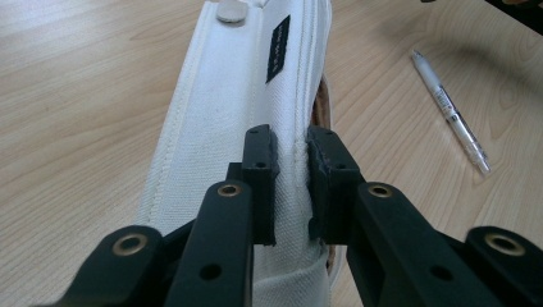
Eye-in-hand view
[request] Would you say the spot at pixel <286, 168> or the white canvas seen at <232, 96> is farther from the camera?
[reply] The white canvas seen at <232, 96>.
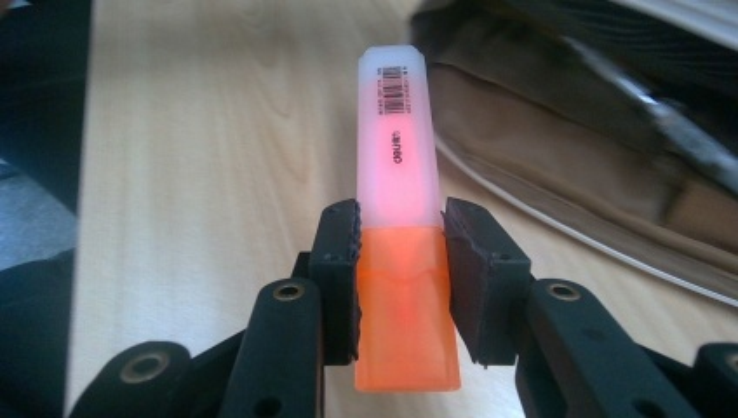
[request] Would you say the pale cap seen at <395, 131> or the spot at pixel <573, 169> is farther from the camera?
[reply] The spot at pixel <573, 169>.
